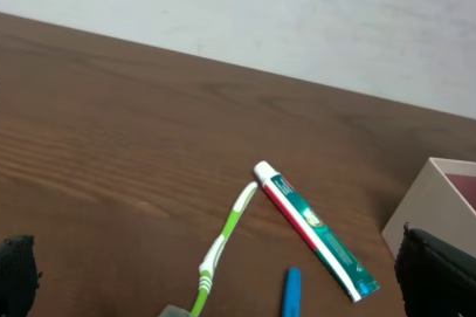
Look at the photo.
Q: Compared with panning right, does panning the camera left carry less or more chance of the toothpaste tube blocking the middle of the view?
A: less
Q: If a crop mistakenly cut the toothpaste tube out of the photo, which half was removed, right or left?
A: right
